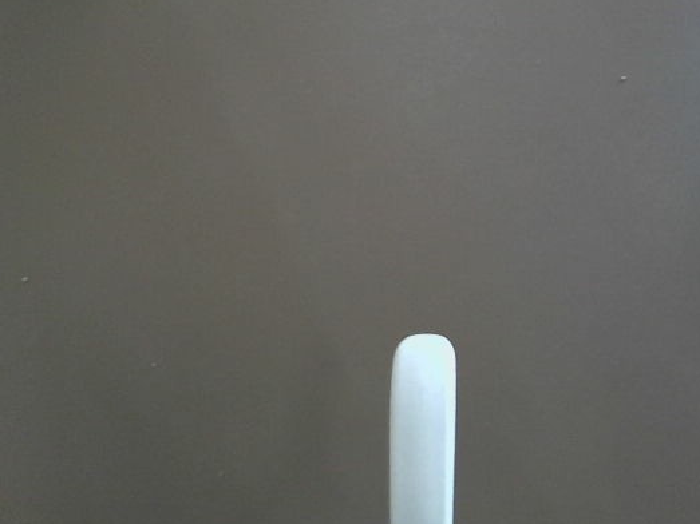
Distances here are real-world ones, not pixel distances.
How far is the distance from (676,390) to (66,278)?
297mm

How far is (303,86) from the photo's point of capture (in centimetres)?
34.7

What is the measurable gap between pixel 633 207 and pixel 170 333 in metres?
0.226

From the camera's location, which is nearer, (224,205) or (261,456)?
(261,456)

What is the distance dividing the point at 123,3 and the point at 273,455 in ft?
1.024

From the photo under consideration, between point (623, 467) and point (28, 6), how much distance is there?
1.506 feet

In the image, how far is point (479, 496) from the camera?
0.248 m

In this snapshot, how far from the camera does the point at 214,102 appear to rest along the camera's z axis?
0.357 meters

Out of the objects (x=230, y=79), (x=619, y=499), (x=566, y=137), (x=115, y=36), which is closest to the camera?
(x=619, y=499)

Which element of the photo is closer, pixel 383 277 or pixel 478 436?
pixel 478 436

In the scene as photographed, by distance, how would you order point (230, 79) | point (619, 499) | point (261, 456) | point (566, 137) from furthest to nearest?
point (230, 79)
point (566, 137)
point (261, 456)
point (619, 499)

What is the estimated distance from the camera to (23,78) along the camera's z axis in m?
0.402

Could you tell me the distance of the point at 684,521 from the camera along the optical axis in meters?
0.228

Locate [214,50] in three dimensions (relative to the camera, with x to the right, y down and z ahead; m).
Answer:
(-0.082, -0.129, 0.373)

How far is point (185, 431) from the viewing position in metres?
0.286

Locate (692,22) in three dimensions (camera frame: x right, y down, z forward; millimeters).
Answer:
(175, -122, 306)

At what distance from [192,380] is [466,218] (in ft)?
0.494

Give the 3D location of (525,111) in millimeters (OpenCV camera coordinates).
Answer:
(89, -76, 308)

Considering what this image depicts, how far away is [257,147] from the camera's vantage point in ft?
1.110

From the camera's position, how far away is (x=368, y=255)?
0.298 m

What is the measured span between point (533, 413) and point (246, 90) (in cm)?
23.3

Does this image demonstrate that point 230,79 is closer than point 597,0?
No

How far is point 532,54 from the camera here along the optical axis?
32.1 centimetres
